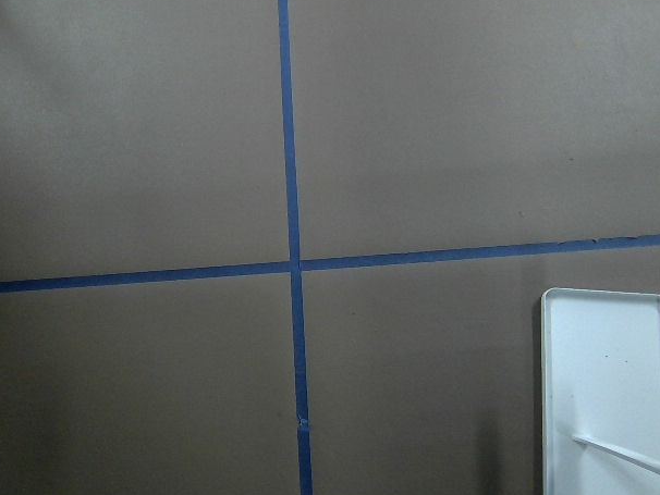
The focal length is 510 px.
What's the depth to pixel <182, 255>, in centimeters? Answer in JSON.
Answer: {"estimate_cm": 46.2}
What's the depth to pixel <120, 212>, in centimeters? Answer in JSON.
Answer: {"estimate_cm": 47.4}
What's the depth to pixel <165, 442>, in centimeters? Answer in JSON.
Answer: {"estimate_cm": 42.7}
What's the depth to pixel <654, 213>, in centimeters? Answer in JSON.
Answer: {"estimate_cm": 44.8}
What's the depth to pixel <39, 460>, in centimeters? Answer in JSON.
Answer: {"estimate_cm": 42.8}
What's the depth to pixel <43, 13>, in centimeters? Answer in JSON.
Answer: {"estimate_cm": 52.6}
